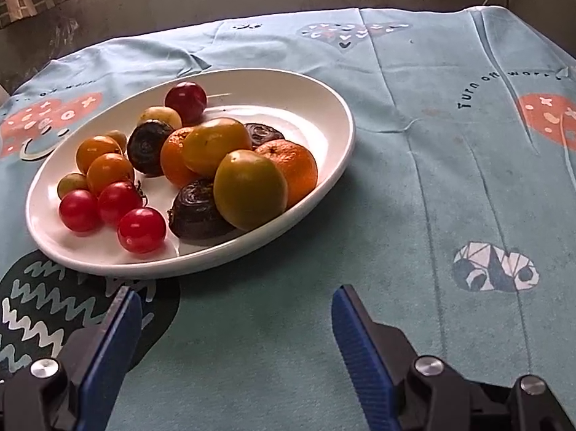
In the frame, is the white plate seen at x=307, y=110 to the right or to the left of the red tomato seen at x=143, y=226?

right

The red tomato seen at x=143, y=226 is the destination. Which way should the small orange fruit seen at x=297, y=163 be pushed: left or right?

left

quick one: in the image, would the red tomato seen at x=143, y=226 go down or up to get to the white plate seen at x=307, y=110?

up

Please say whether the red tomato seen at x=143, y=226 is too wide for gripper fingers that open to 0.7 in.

yes

